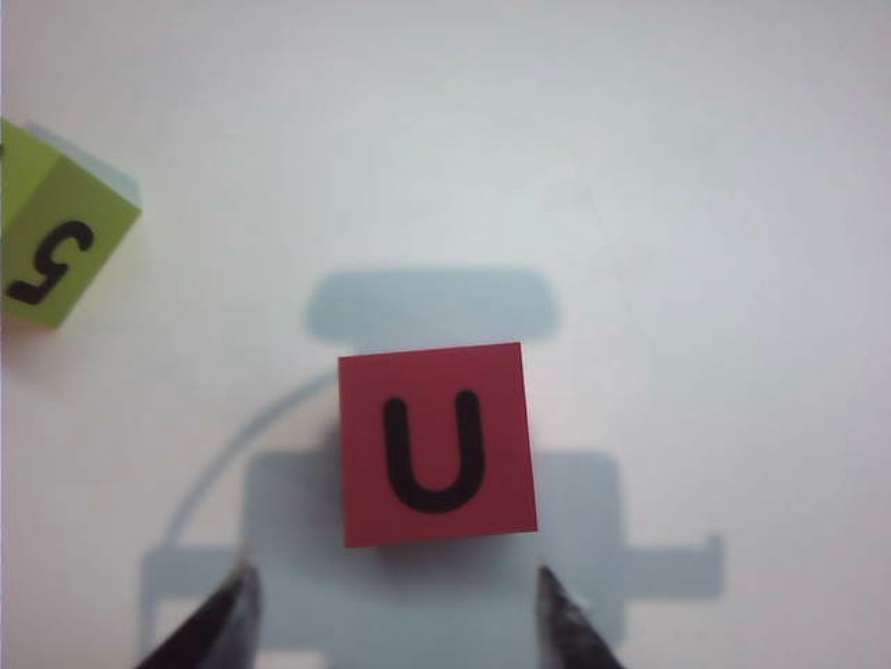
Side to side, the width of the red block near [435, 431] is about 5 centimetres.
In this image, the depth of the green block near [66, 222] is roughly 21 centimetres.
